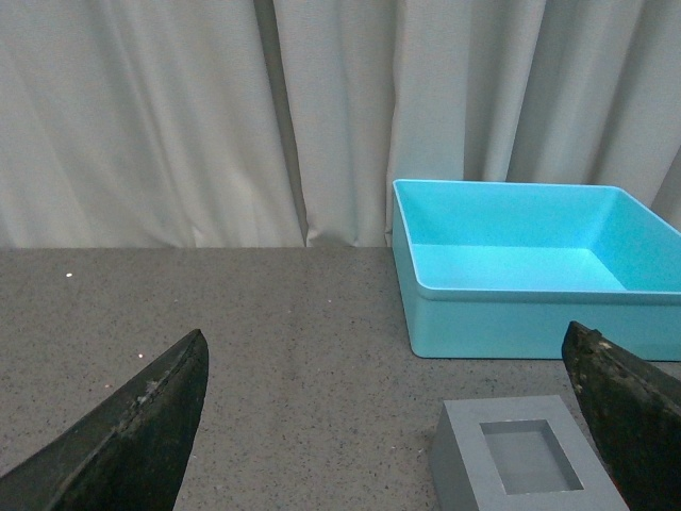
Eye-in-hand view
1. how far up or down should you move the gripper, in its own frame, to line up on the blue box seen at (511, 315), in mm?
178 mm down
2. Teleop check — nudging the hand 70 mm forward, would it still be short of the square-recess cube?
Yep
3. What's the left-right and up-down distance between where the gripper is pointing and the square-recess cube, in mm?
117 mm right, 195 mm down
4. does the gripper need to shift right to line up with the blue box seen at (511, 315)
Yep
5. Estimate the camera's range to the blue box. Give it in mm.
402 mm
